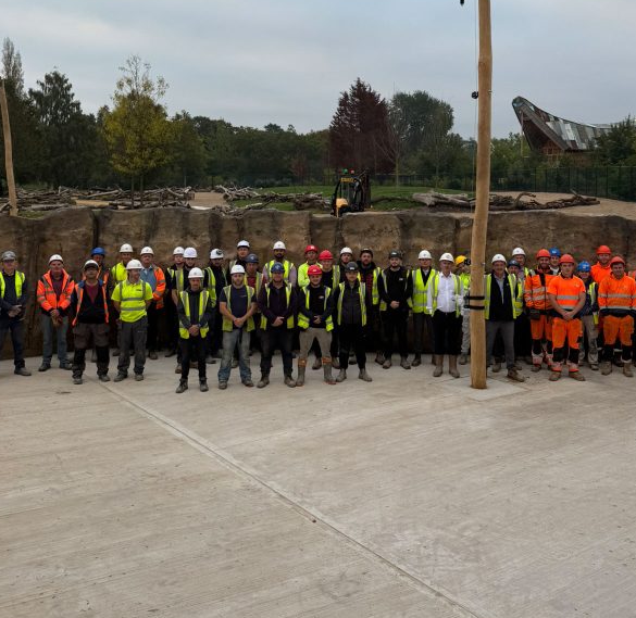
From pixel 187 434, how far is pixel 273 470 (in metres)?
1.43

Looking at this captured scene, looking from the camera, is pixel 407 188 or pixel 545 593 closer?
pixel 545 593

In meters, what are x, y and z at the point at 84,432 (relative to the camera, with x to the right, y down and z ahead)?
(-2.43, 1.29, 7.37)

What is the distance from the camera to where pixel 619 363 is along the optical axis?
1028 cm

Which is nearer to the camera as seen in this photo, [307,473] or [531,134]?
[307,473]

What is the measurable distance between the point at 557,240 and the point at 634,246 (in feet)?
3.90

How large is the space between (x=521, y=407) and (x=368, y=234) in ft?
15.2

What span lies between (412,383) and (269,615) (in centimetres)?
564

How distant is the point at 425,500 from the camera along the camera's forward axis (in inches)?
219

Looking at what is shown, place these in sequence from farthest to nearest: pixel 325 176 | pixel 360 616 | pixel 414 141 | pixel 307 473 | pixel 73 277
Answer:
pixel 414 141 → pixel 325 176 → pixel 73 277 → pixel 307 473 → pixel 360 616

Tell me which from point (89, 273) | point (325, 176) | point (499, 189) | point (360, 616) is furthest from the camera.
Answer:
point (325, 176)

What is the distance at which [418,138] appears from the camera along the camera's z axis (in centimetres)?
7301

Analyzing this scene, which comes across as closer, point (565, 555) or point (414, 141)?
point (565, 555)

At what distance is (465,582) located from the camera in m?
4.35

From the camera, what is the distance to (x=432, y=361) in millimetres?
10864

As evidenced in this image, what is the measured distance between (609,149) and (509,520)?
4100 centimetres

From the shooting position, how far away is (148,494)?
5756mm

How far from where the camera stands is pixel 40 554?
477 centimetres

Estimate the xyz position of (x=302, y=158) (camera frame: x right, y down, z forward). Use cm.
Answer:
(-128, -1293, 5978)

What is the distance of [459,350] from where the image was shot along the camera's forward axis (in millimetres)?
10453

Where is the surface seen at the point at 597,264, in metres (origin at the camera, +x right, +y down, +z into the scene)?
(4.48, -0.72, 11.08)

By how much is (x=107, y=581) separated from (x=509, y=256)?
8.83 meters

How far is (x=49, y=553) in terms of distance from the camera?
188 inches
